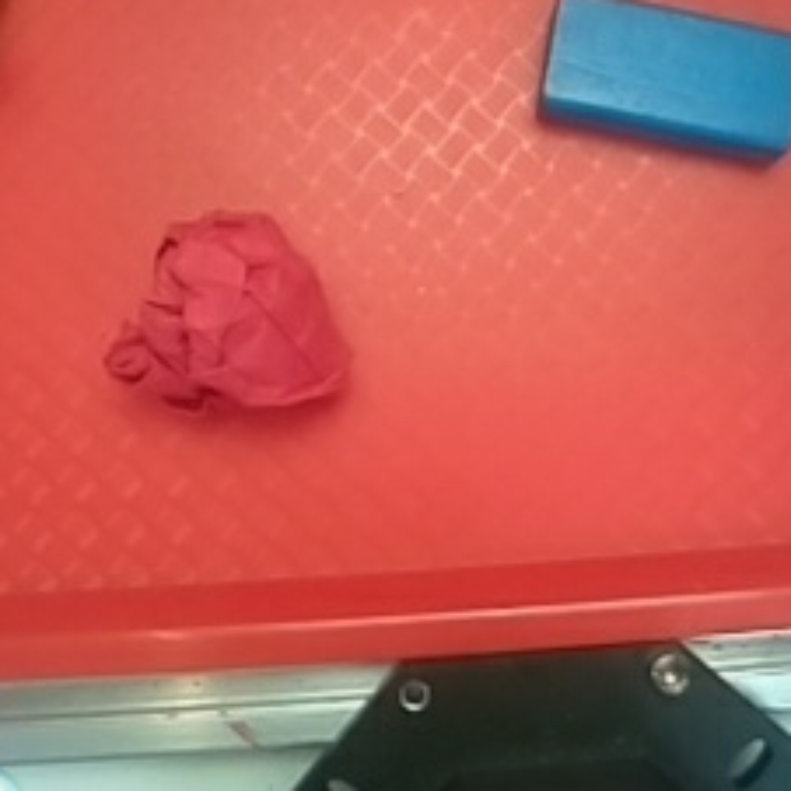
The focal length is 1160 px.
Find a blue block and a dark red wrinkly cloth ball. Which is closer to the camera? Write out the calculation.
Blue block: at (677, 68), depth ~ 26.9 cm
Dark red wrinkly cloth ball: at (232, 313), depth ~ 23.8 cm
Comparison: 23.8 < 26.9
Answer: dark red wrinkly cloth ball
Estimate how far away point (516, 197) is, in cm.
28.1
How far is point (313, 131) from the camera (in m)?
0.28
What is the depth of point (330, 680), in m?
0.28
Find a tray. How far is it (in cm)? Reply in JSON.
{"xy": [453, 586], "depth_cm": 26.7}
